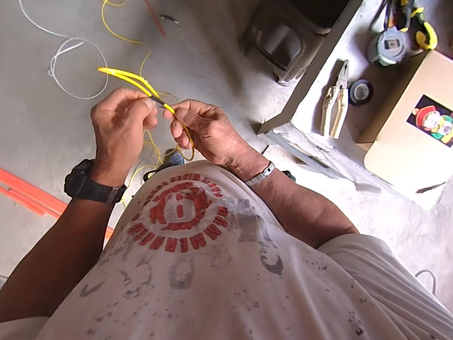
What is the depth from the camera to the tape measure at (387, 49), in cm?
55.5
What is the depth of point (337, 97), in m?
0.556
